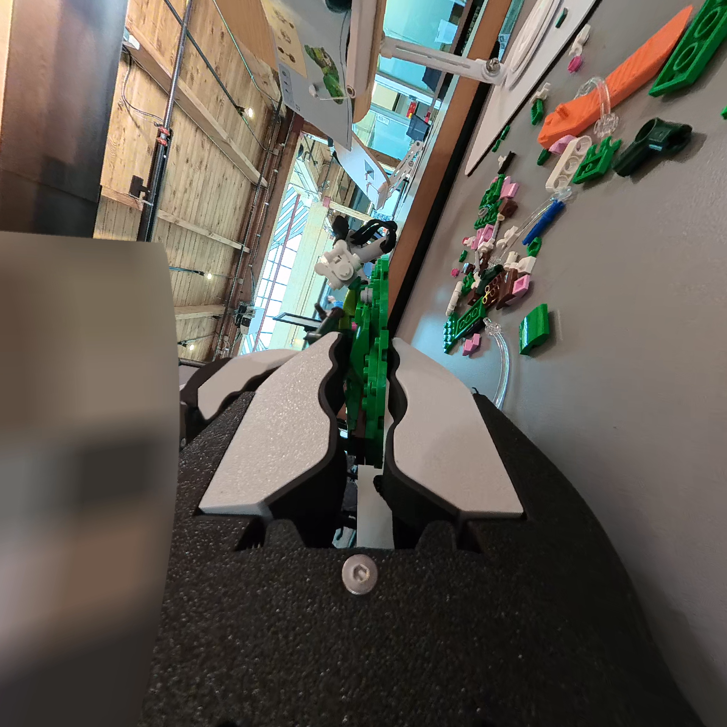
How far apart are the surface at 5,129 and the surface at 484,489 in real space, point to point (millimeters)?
2750 mm.
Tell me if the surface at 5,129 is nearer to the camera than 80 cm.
No.
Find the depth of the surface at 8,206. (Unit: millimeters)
1667 mm.
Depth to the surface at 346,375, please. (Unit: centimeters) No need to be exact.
13 cm.
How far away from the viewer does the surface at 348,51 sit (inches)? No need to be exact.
12 in.
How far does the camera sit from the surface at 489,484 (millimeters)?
68 mm.
